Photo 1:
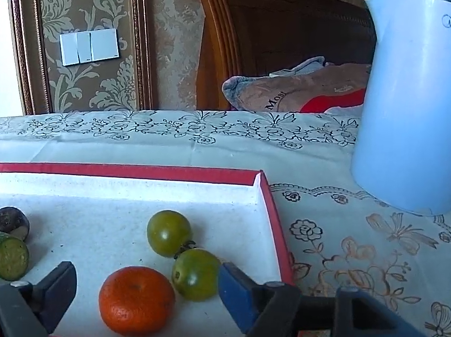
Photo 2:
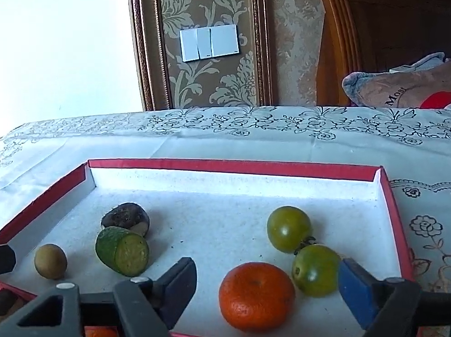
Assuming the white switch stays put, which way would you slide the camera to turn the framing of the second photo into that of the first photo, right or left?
right
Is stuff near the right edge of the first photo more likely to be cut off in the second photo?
yes
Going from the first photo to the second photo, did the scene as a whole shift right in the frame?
yes
